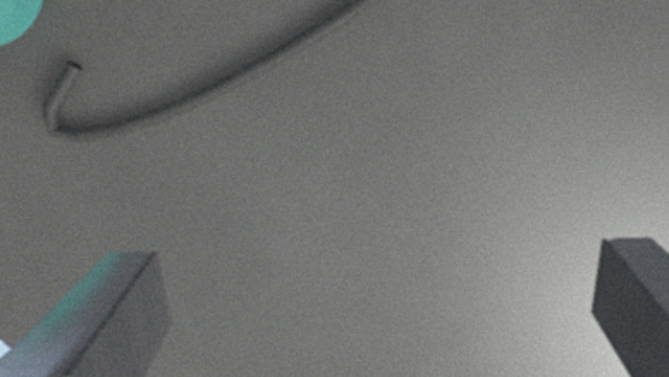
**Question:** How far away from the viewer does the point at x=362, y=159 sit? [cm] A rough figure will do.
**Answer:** 24

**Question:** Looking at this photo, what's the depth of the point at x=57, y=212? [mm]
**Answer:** 254

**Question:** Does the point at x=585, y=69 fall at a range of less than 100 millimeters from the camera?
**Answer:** Nope

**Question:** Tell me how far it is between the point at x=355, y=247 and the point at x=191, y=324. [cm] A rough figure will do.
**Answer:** 8

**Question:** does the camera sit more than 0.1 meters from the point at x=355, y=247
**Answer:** Yep

